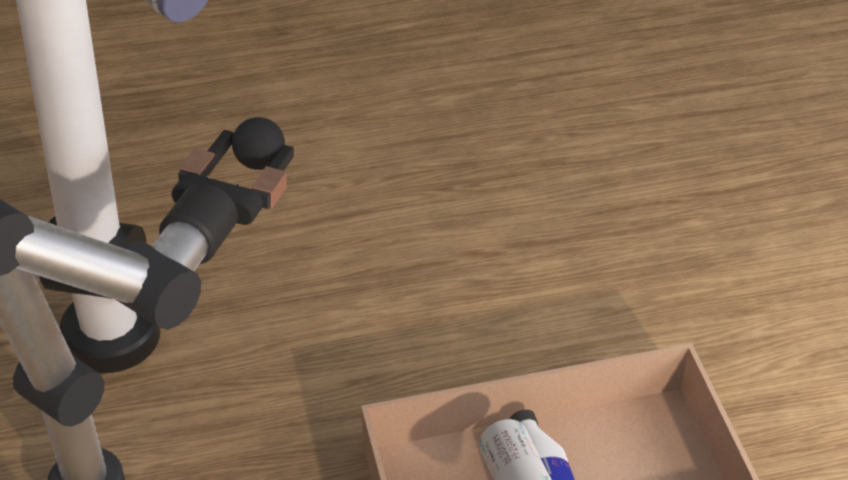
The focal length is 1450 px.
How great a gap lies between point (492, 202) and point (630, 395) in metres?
0.364

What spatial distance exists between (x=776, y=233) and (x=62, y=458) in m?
0.933

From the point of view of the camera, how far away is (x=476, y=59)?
2120 mm

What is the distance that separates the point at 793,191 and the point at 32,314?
1.041 metres

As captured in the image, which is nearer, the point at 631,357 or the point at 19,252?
the point at 19,252

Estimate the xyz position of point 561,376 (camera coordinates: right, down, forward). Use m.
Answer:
(0.153, 0.151, 1.605)

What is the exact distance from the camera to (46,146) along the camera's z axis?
151.4cm

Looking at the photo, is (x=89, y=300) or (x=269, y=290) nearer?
(x=89, y=300)

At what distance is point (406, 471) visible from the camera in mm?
1593

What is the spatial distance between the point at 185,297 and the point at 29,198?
644 millimetres

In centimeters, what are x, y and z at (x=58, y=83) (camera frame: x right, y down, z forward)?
(-36.7, -15.7, 145.4)

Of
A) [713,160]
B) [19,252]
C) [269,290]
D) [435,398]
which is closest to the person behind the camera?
[19,252]

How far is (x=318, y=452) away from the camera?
161.5cm

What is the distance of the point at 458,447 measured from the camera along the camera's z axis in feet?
5.301

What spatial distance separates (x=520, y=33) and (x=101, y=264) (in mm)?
1021

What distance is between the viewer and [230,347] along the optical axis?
1726mm

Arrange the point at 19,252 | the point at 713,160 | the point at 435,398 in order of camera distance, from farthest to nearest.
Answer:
the point at 713,160 > the point at 435,398 > the point at 19,252

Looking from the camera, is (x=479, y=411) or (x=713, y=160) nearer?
(x=479, y=411)

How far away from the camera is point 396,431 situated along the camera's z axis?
160.4 centimetres

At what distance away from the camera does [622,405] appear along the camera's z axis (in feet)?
5.437

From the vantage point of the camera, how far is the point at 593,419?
164.3 centimetres

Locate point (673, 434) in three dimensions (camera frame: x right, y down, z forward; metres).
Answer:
(0.281, 0.219, 1.627)

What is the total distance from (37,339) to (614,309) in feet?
2.377
